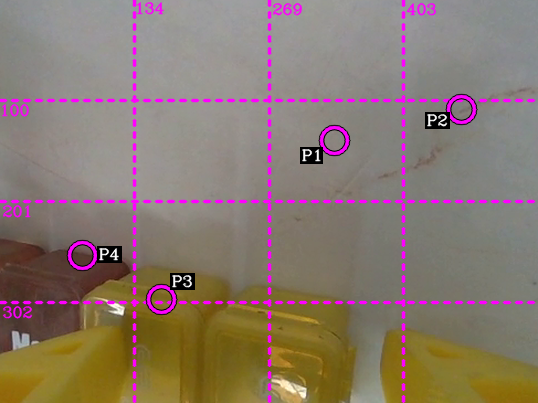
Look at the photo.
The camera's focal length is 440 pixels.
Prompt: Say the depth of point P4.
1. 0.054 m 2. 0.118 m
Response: 2.

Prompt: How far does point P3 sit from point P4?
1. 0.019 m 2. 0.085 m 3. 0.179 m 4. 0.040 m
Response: 4.

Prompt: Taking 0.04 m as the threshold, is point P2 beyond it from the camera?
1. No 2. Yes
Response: 2.

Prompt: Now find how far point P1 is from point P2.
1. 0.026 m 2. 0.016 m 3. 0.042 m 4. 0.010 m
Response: 1.

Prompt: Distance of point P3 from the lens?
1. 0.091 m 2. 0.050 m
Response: 1.

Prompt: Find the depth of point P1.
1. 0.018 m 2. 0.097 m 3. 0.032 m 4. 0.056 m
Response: 2.

